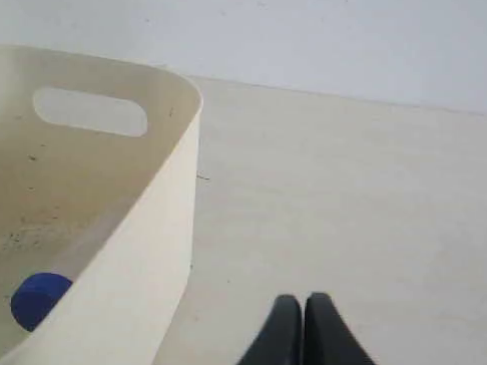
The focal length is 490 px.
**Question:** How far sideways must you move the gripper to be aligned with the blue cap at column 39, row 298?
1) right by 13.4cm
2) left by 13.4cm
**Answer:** 2) left by 13.4cm

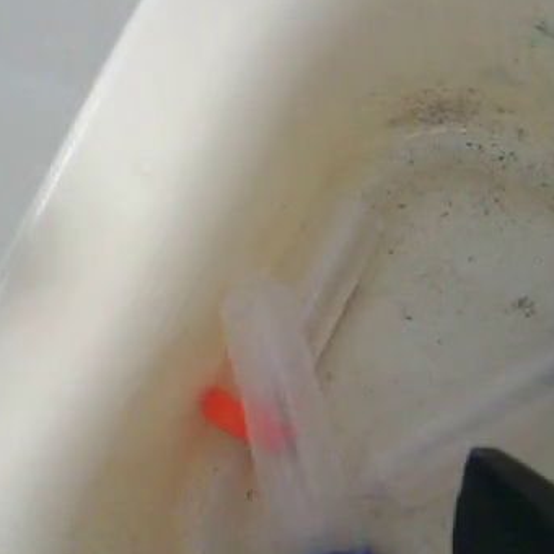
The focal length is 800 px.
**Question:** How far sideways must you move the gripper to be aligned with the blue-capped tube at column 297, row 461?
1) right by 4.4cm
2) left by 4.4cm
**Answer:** 1) right by 4.4cm

